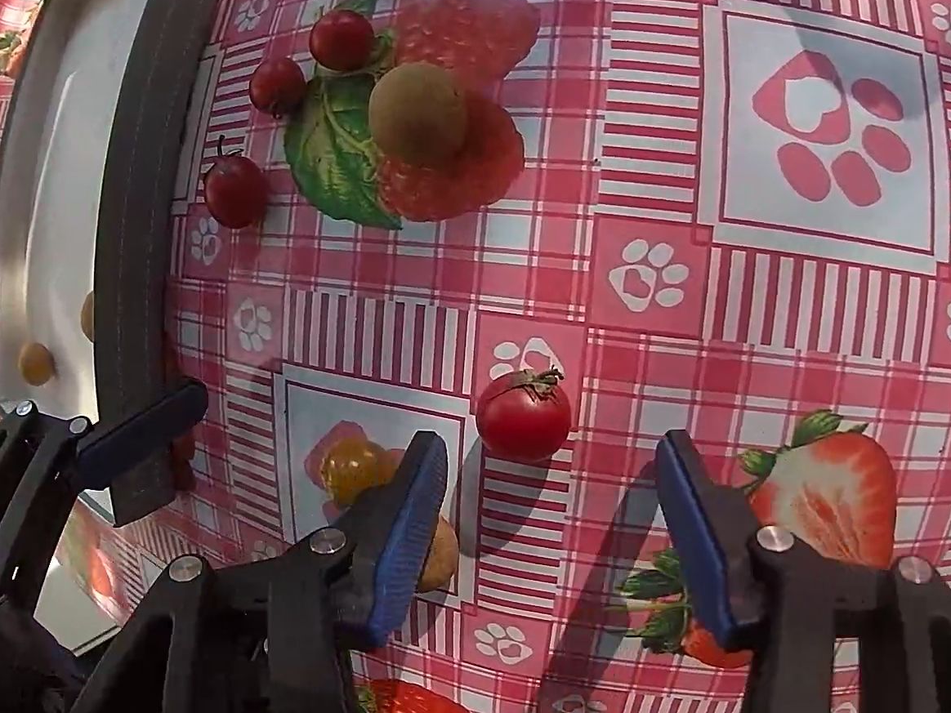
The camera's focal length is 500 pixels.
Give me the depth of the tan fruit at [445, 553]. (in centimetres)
12.9
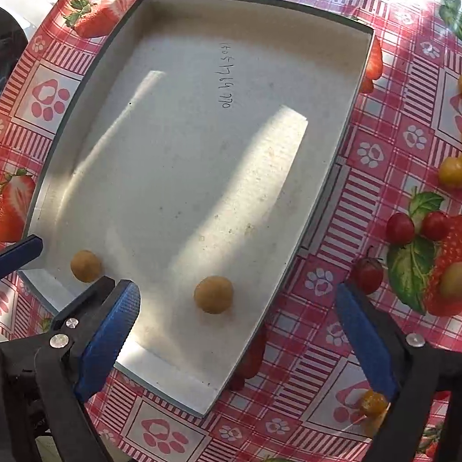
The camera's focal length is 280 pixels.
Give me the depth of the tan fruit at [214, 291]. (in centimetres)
16.5
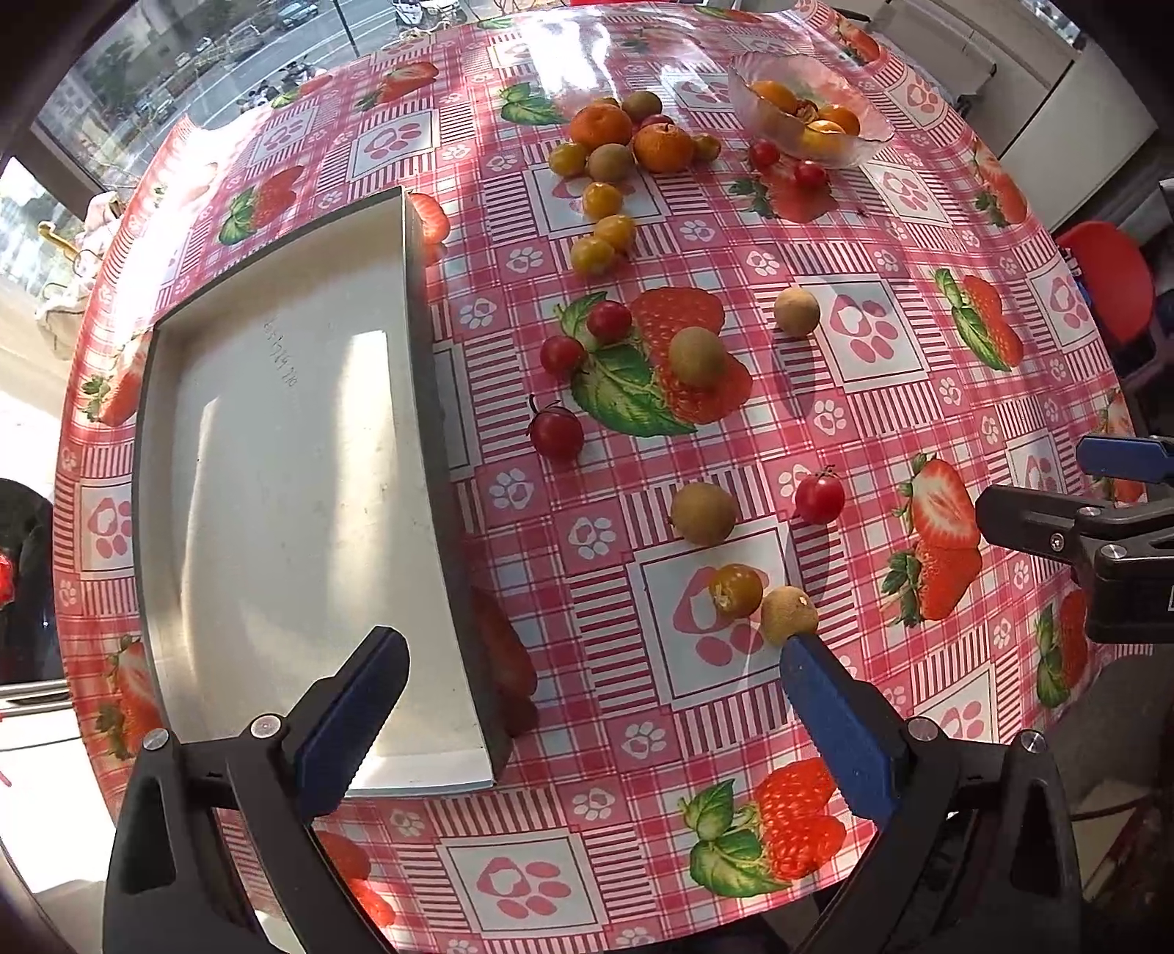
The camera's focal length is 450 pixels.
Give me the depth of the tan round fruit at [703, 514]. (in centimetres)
17.6
